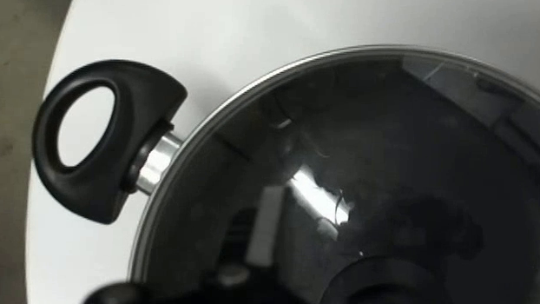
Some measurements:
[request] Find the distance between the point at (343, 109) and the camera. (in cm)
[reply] approximately 33 centimetres
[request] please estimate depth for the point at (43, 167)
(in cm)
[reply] approximately 33 centimetres
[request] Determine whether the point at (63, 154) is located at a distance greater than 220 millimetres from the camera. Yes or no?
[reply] yes
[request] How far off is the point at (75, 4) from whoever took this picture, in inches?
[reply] approximately 17 inches
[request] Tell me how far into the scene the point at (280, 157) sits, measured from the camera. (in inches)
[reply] approximately 14 inches
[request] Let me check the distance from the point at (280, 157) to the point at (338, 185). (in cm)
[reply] approximately 4 centimetres
